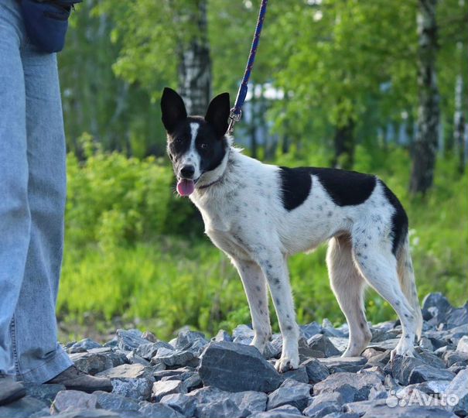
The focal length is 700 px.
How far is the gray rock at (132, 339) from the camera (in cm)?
485.9
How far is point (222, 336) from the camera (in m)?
4.988
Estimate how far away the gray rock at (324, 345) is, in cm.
467.2
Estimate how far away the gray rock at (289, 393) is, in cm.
337.1
